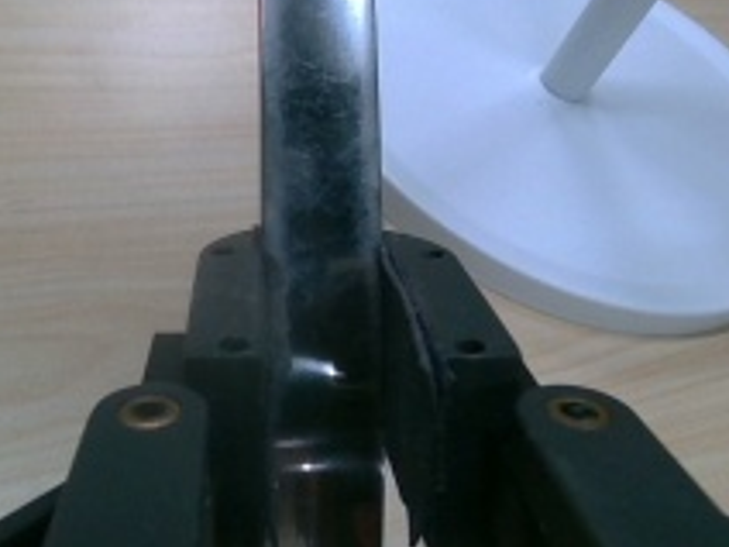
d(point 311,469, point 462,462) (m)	0.019
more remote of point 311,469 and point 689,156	point 689,156
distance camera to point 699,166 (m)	0.299
